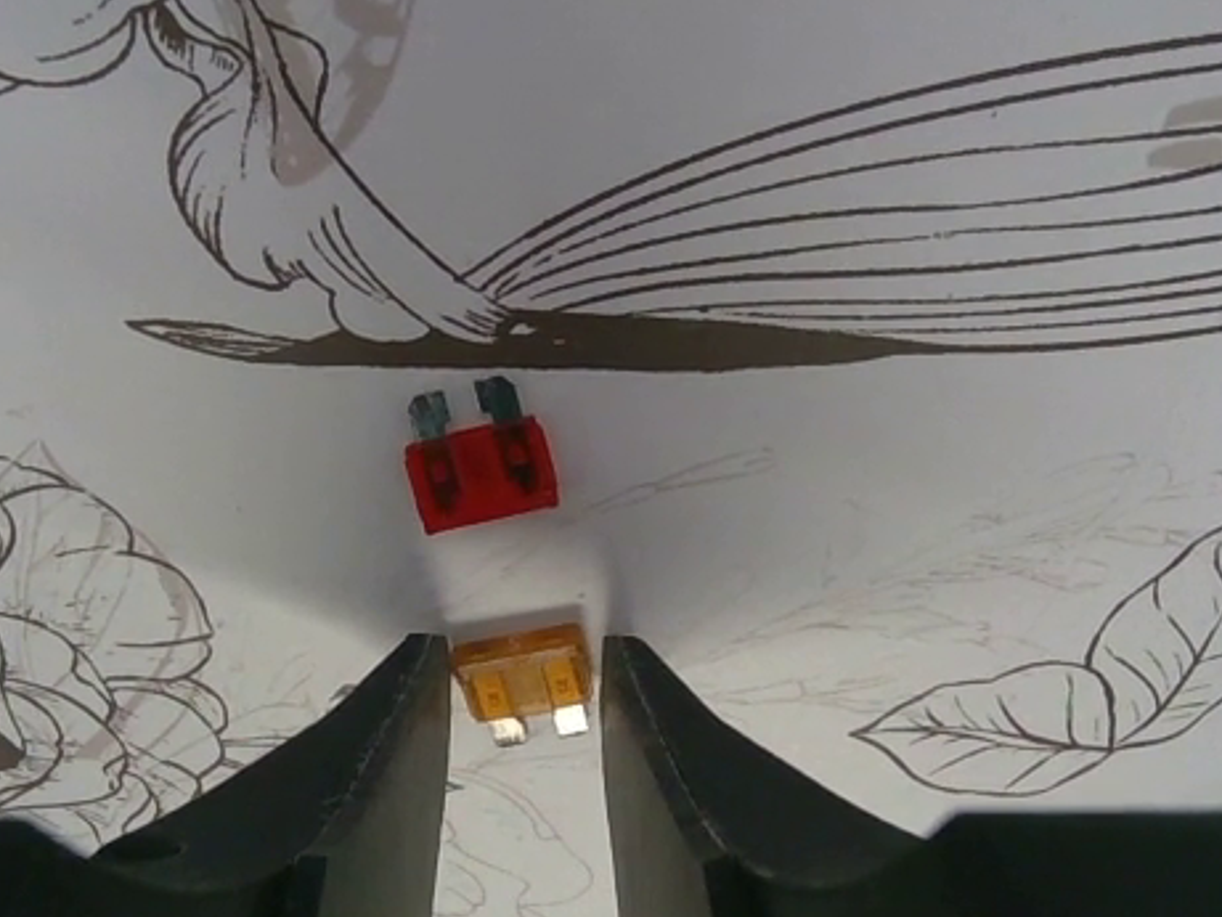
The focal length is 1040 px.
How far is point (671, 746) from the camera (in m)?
0.099
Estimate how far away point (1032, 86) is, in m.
0.118
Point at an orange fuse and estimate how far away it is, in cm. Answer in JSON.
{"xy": [520, 677], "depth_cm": 15.2}
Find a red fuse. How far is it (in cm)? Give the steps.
Position in the image: (481, 473)
Edges: (410, 469), (544, 437)
Span in pixels = √((544 − 410)² + (469 − 437)²) = 138 px
Actual span ≈ 1.8 cm
Depth = focal length × actual span / span in pixels = 1040 × 1.8 / 138 = 13.6 cm
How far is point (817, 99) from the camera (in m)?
0.119
